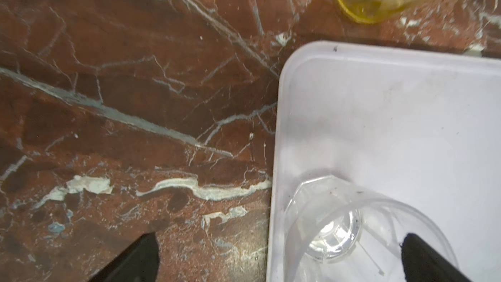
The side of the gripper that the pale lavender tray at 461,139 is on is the right.
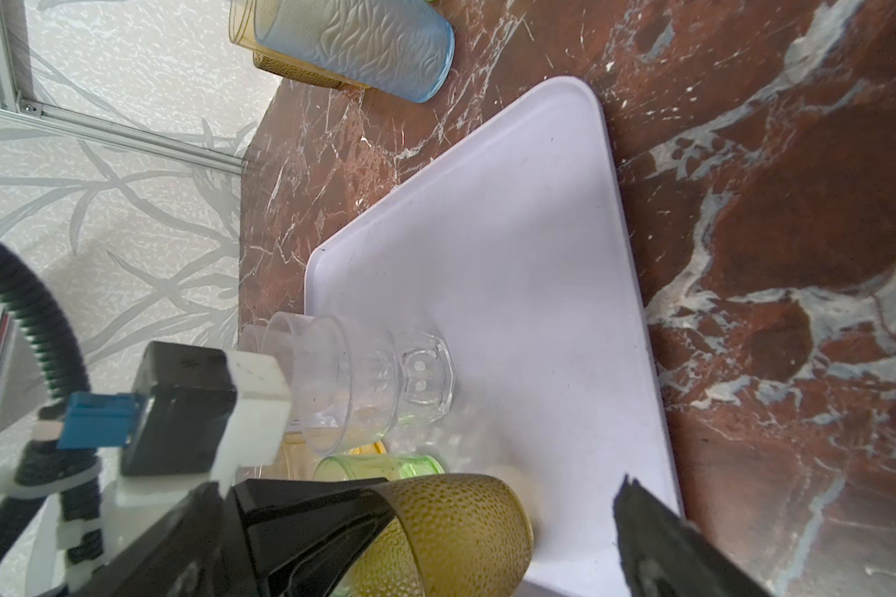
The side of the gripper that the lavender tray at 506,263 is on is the right.
